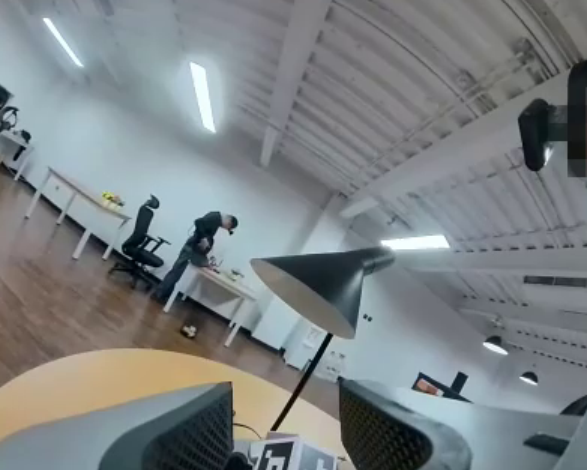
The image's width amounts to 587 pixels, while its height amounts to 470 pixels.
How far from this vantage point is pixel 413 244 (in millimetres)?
2730

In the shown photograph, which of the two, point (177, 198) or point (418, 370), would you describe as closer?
point (177, 198)

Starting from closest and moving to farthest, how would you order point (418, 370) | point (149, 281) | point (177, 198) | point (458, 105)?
1. point (458, 105)
2. point (149, 281)
3. point (177, 198)
4. point (418, 370)

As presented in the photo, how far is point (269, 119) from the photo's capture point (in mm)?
2614

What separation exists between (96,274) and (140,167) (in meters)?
1.984

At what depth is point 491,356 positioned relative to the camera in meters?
4.311

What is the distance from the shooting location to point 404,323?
13.506 ft

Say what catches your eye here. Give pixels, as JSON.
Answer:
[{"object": "shade", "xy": [319, 286]}]

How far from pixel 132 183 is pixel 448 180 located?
450.5cm

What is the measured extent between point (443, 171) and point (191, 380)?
2.325 metres

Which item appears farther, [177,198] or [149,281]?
[177,198]

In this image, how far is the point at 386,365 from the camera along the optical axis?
3.940 metres

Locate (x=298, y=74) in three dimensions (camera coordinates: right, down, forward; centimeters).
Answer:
(4.6, -160.7, 205.0)

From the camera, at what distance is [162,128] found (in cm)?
347.2

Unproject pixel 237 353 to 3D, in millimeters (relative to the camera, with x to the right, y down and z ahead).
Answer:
(-708, 1488, 2567)

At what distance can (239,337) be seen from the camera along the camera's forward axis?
10.557 feet

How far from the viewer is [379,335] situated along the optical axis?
3981mm

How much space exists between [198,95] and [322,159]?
186.5 cm
